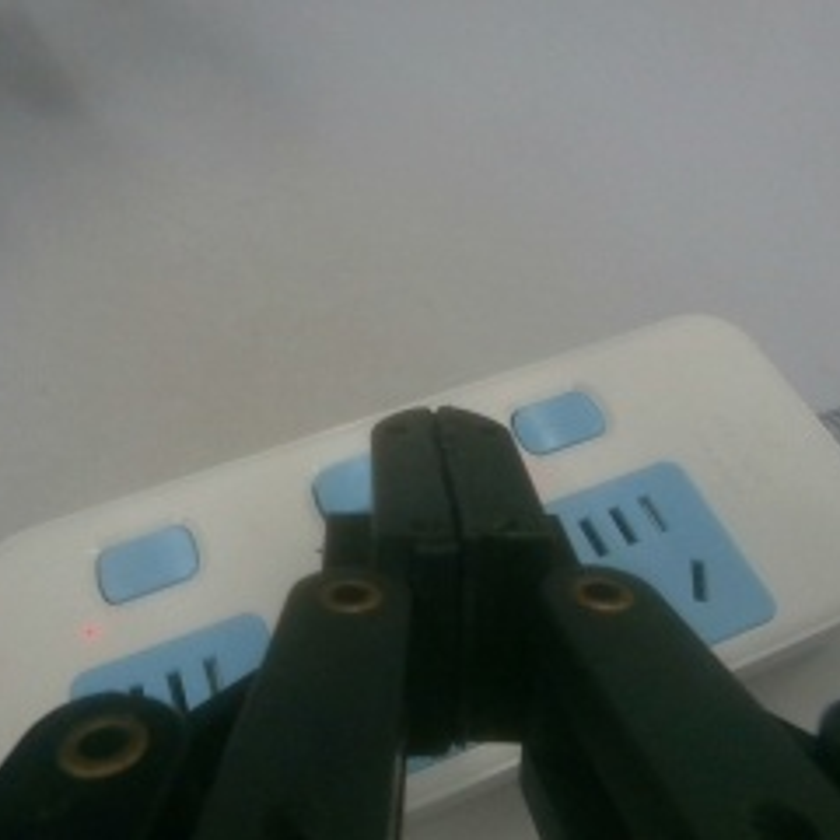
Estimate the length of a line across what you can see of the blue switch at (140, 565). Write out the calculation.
Real span ≈ 1.8 cm
Opposite edges: (98, 580), (194, 548)
Apparent span = √((194 − 98)² + (580 − 548)²) = 101 px
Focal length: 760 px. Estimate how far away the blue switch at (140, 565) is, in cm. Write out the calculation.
Distance = focal length × real span / apparent span = 760 × 1.8 / 101 = 13.5 cm
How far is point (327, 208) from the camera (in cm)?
23.2
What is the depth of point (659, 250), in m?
0.220
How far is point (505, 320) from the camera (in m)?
0.207
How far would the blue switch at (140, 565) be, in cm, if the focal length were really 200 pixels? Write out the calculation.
Distance = focal length × real span / apparent span = 200 × 1.8 / 101 = 3.6 cm
